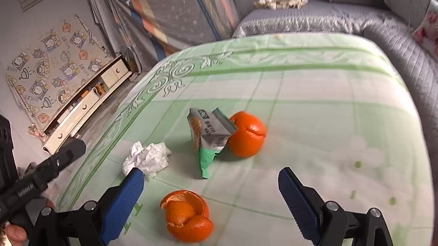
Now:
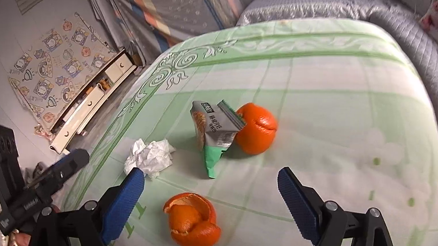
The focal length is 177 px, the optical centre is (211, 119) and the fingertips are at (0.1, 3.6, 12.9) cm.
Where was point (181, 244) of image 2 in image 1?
[176, 237]
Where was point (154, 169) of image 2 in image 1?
[152, 169]
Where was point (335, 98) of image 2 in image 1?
[321, 108]
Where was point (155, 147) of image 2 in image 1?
[153, 149]
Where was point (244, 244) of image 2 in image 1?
[234, 238]
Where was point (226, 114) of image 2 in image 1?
[220, 120]
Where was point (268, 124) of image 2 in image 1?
[257, 130]
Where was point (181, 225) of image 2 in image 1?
[176, 218]
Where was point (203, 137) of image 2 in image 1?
[198, 140]
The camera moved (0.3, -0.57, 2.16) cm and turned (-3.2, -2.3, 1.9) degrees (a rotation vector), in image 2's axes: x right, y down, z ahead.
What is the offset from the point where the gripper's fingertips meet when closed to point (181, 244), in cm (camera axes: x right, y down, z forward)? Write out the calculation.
In image 1: (176, 237)
Lens distortion: too large to triangulate
Depth by eye ~ 13.5 cm
Right of the camera ~ -2.9 cm
Down from the camera ~ 11.9 cm
Offset = (right, down, depth) - fingertips = (-2.9, 11.9, 13.5) - (0.1, 3.6, 12.9) = (-3.0, 8.3, 0.6) cm
Between the fingers? no
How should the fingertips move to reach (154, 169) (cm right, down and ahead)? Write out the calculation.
In image 1: (152, 169)
Lens distortion: small
Corrected for the turn = (152, 169) rotated by (3.2, 2.3, -1.9) degrees = (162, 160)
Disparity in y = 160 - 169 = -9 px, too small to triangulate
Depth by eye ~ 21.4 cm
Right of the camera ~ -7.5 cm
Down from the camera ~ 6.4 cm
Offset = (right, down, depth) - fingertips = (-7.5, 6.4, 21.4) - (0.1, 3.6, 12.9) = (-7.6, 2.8, 8.5) cm
Between the fingers? no
